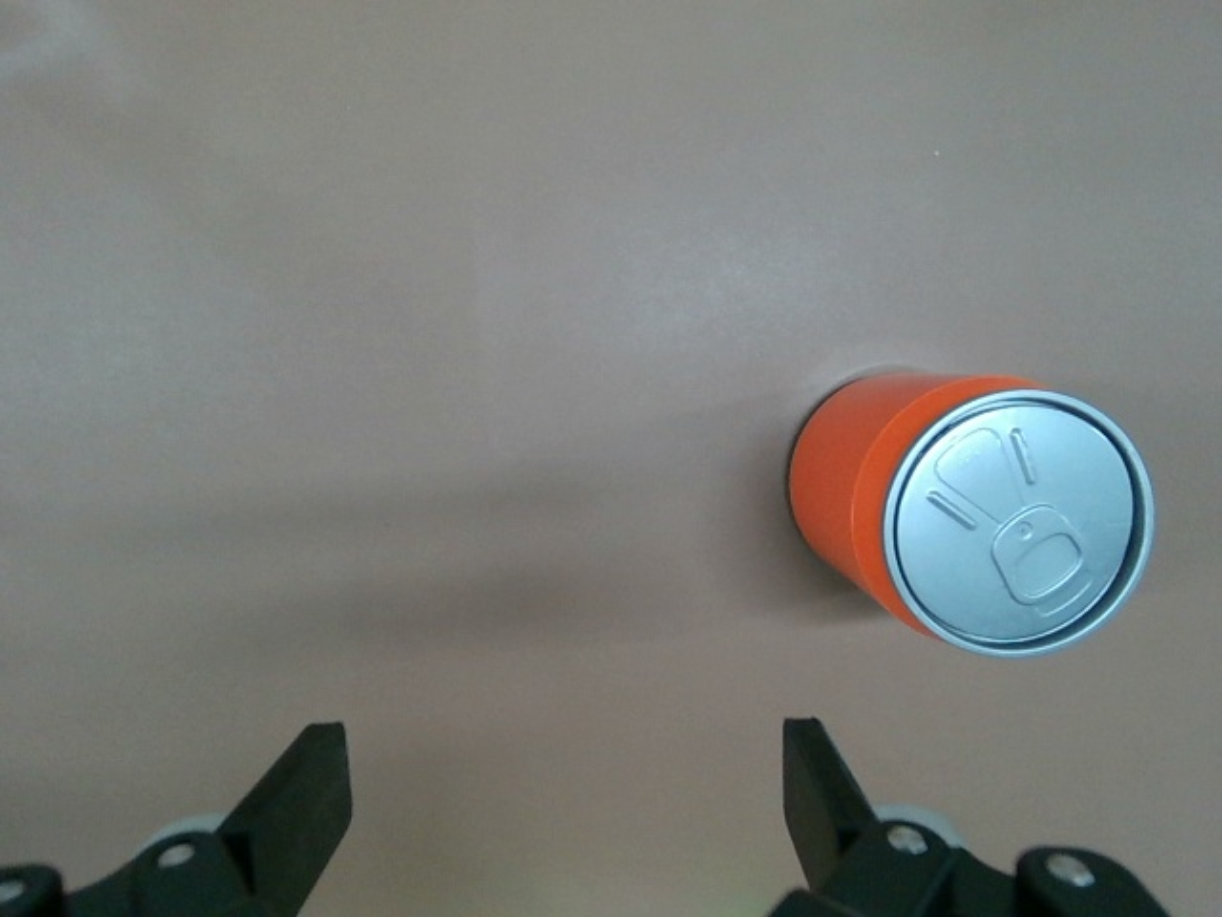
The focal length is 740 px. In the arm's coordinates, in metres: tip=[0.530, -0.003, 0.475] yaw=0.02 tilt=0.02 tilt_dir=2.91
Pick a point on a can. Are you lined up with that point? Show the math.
Can: pixel (982, 501)
Going straight down, the gripper lands at: (607, 468)
Offset right in the image ≈ 0.229 m
Offset up in the image ≈ 0.000 m
Image right, in the arm's axes = (cos(yaw), sin(yaw)) = (cos(0.02), sin(0.02)) = (1.000, 0.020)
Image up, in the arm's axes = (-sin(yaw), cos(yaw)) = (-0.020, 1.000)
Move = offset right × image right + offset up × image up = 0.229 × (1.000, 0.020) + 0.000 × (-0.020, 1.000) = (0.229, 0.005) m
Goal = tip + move = (0.530, -0.003) + (0.229, 0.005) = (0.759, 0.002) m
Length of the move = √(0.229² + 0.005²) = 0.229 m
Lined up (within 0.02 m)? 0.229 ≥ 0.02, so no
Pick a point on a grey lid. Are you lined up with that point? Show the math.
Grey lid: pixel (1020, 505)
Going straight down, the gripper lands at: (607, 468)
Offset right in the image ≈ 0.252 m
Offset up in the image ≈ -0.002 m
Image right, in the arm's axes = (cos(yaw), sin(yaw)) = (cos(0.02), sin(0.02)) = (1.000, 0.020)
Image up, in the arm's axes = (-sin(yaw), cos(yaw)) = (-0.020, 1.000)
Move = offset right × image right + offset up × image up = 0.252 × (1.000, 0.020) + (-0.002) × (-0.020, 1.000) = (0.252, 0.003) m
Goal = tip + move = (0.530, -0.003) + (0.252, 0.003) = (0.782, 0.000) m
Length of the move = √(0.252² + 0.003²) = 0.252 m
Lined up (within 0.02 m)? 0.252 ≥ 0.02, so no
